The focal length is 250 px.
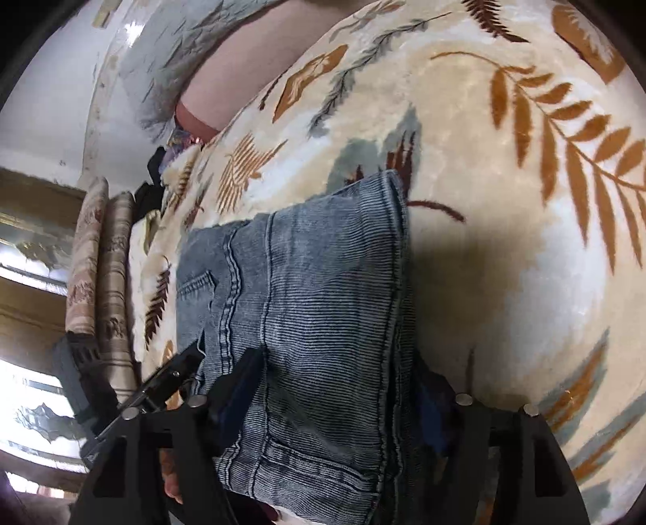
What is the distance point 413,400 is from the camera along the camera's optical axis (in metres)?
0.091

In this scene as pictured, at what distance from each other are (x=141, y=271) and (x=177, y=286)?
0.354 meters

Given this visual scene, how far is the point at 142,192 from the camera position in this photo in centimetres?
69.1

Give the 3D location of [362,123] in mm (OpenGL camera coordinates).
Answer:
(27, 125, -163)

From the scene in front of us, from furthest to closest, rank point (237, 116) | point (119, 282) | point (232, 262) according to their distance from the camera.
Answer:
point (119, 282)
point (237, 116)
point (232, 262)

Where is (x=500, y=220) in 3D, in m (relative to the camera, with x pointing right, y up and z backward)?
(0.074, 0.027, -0.085)

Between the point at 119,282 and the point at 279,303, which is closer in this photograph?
the point at 279,303

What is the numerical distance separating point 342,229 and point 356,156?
0.283 feet

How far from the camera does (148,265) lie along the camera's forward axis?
439 millimetres

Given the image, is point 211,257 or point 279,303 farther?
point 211,257

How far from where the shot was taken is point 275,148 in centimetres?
25.0

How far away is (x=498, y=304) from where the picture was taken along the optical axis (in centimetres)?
8.3

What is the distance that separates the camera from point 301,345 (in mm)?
111

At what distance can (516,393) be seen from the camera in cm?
6.9

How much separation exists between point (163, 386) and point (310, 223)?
0.150m

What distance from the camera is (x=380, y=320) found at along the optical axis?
9.8 cm

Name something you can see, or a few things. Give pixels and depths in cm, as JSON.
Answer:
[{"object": "blanket", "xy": [505, 202], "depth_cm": 8.3}]

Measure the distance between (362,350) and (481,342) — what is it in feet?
0.165
